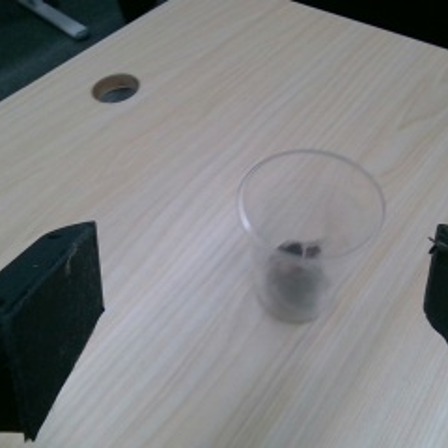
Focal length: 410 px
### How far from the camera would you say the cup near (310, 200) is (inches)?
9.5 inches

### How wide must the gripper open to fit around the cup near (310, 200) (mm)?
71 millimeters

